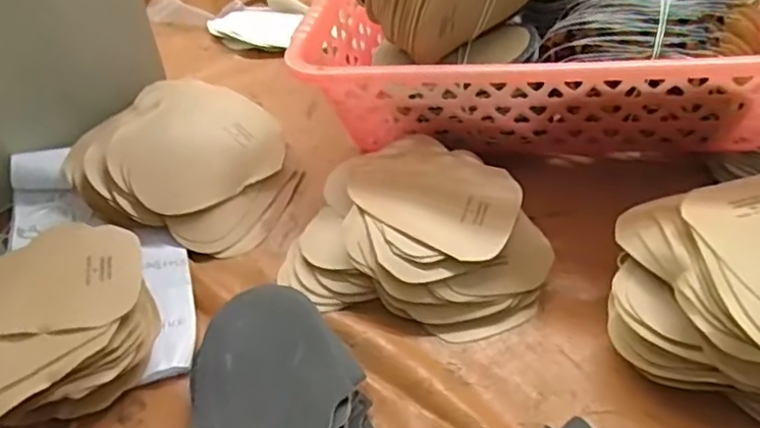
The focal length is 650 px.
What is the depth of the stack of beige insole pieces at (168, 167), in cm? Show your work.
Edges: (83, 134), (288, 205)
Physical span ≈ 19.1 cm
Span in the image = sqrt((288 - 83)^2 + (205 - 134)^2) = 217 px
Depth = focal length * physical span / span in the image = 650 * 19.1 / 217 = 57.2 cm
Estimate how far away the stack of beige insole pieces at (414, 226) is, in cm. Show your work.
Edges: (309, 221), (537, 308)
Physical span ≈ 19.7 cm
Span in the image = sqrt((537 - 309)^2 + (308 - 221)^2) = 244 px
Depth = focal length * physical span / span in the image = 650 * 19.7 / 244 = 52.5 cm
